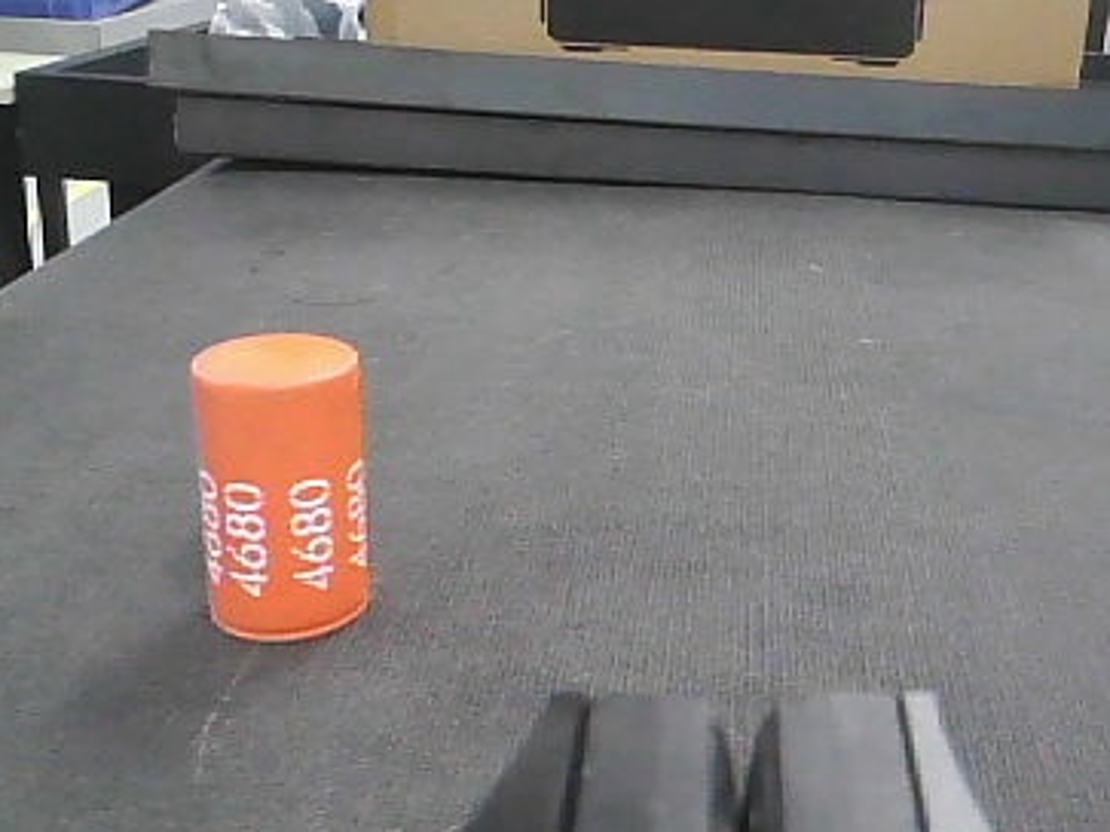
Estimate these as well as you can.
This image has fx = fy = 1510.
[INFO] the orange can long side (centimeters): 8.6
